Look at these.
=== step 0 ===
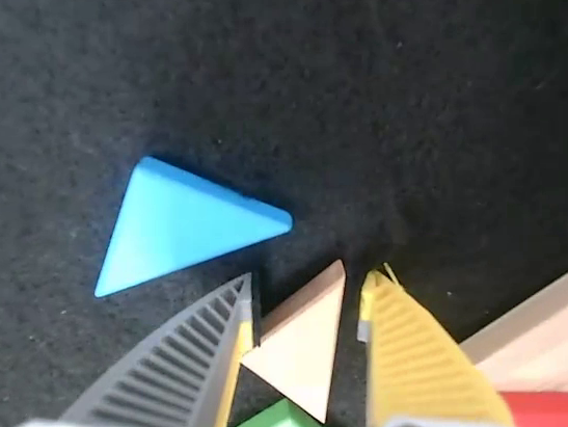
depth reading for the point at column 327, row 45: 94mm
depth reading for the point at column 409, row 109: 102mm
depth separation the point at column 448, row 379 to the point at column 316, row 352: 37mm
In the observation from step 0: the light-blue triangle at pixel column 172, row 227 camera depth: 107mm
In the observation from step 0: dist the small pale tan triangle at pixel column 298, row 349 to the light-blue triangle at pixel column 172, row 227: 47mm
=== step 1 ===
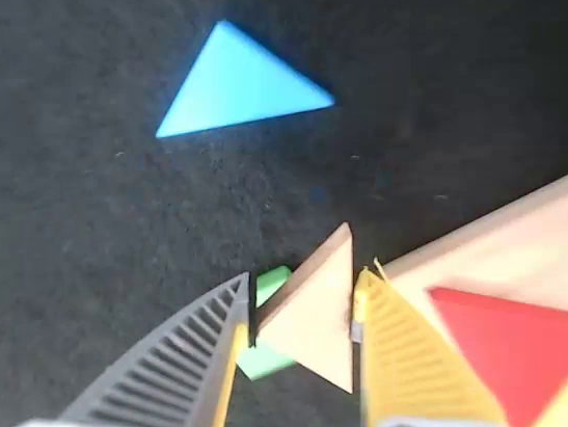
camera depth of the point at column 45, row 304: 158mm
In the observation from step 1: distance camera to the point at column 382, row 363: 95mm
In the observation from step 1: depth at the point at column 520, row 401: 178mm
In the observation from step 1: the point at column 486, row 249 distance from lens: 145mm
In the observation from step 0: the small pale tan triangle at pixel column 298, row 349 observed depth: 124mm
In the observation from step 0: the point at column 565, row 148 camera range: 106mm
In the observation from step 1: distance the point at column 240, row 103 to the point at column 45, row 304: 98mm
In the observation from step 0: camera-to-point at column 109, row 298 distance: 123mm
